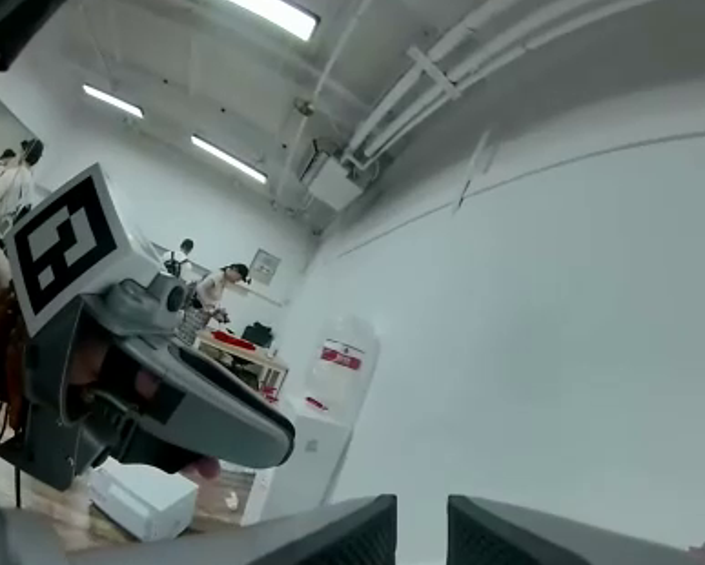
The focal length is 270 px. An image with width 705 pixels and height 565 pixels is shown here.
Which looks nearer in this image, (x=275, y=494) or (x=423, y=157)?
(x=275, y=494)

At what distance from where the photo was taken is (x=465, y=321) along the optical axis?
36.62 inches

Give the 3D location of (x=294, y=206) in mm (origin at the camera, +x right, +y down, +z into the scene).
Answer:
(-1121, -1453, 5497)

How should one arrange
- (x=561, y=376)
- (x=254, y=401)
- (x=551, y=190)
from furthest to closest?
(x=551, y=190) → (x=561, y=376) → (x=254, y=401)

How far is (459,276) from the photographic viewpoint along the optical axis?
1.120 m

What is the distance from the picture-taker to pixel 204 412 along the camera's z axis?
0.117m

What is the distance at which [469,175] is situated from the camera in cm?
159.0

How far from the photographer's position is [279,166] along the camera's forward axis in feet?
15.031

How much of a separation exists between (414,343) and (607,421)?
82.1 centimetres

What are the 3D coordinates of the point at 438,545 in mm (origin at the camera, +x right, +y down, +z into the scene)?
(197, 689, 486)

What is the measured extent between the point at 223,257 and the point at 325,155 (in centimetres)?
282.6

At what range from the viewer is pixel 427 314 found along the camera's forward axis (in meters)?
1.171

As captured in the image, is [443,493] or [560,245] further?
[560,245]

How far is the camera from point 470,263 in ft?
3.622

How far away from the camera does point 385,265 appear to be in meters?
1.938

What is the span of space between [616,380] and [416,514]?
68.0 cm

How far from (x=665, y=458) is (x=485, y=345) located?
23.14 inches

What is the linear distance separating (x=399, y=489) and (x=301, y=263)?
198.10 inches

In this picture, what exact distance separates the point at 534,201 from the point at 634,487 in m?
1.041

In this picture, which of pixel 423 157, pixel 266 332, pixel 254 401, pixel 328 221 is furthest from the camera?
pixel 328 221

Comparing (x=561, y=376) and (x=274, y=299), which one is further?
(x=274, y=299)

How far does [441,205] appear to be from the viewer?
1.685 m

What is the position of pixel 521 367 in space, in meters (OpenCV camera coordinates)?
(0.454, 0.212, 0.621)
